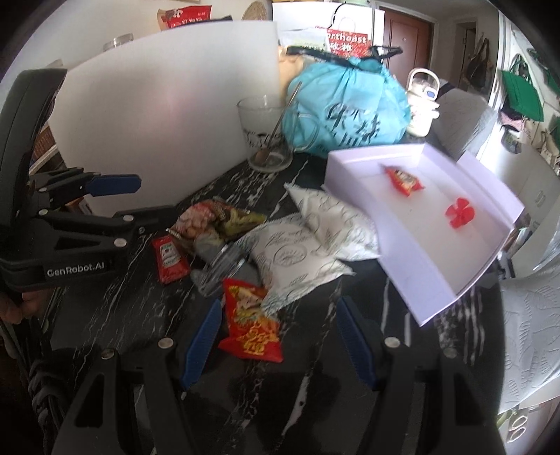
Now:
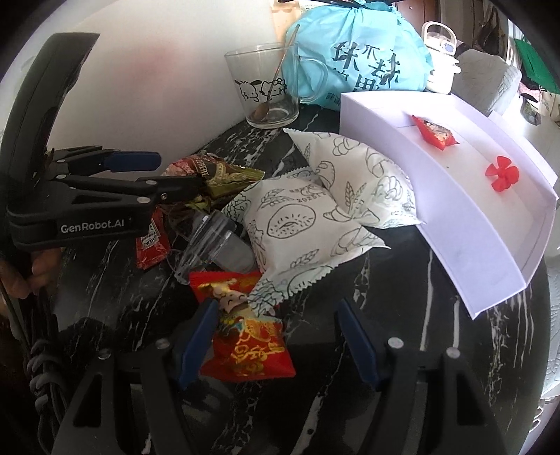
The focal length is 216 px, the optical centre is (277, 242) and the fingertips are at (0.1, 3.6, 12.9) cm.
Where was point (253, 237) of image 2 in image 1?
[261, 265]
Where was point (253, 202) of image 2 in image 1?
[260, 240]
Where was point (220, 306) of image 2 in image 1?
[240, 304]
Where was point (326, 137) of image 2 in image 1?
[315, 195]
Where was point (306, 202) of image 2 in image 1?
[299, 242]
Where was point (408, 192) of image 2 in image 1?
[371, 236]
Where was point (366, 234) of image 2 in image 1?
[339, 265]
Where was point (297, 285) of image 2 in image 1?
[292, 297]
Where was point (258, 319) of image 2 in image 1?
[267, 316]
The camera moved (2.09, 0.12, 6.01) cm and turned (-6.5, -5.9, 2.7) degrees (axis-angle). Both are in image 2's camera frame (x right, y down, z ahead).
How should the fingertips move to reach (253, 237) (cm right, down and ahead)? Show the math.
Same point in image 1: (261, 265)
Lens distortion: small
Corrected for the turn = (261, 265) rotated by (6.5, 5.9, -2.7) degrees = (284, 241)
Parallax in x = 284 - 253 = 31 px
Pixels from centre = 284 - 277 = 7 px
Depth = (focal length * move right - pixels from centre * move ahead) / parallax = (216 * 2.09 - 7 * 6.01) / 31 = (451.44 - 42.07) / 31 = 409.37 / 31 = 13.2 cm
Right of the camera = (x - centre x) * depth / focal length = (253 - 277) * 13.2 / 216 = -1.5 cm
Down from the camera = (y - centre y) * depth / focal length = (237 - 242) * 13.2 / 216 = -0.3 cm
From the fingertips = (right, down, depth) - fingertips = (-1.5, -0.3, 13.2) - (0.1, 3.6, 12.9) = (-1.6, -3.9, 0.3) cm
Between the fingers? no
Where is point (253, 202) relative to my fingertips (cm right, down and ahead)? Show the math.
Same point in image 1: (260, 240)
Lens distortion: small
Corrected for the turn = (260, 240) rotated by (6.5, 5.9, -2.7) degrees = (282, 216)
Parallax in x = 282 - 253 = 29 px
Pixels from centre = 282 - 277 = 5 px
Depth = (focal length * move right - pixels from centre * move ahead) / parallax = (216 * 2.09 - 5 * 6.01) / 29 = (451.44 - 30.05) / 29 = 421.39 / 29 = 14.5 cm
Right of the camera = (x - centre x) * depth / focal length = (253 - 277) * 14.5 / 216 = -1.6 cm
Down from the camera = (y - centre y) * depth / focal length = (202 - 242) * 14.5 / 216 = -2.7 cm
From the fingertips = (right, down, depth) - fingertips = (-1.6, -2.7, 14.5) - (0.1, 3.6, 12.9) = (-1.7, -6.3, 1.6) cm
Between the fingers? no
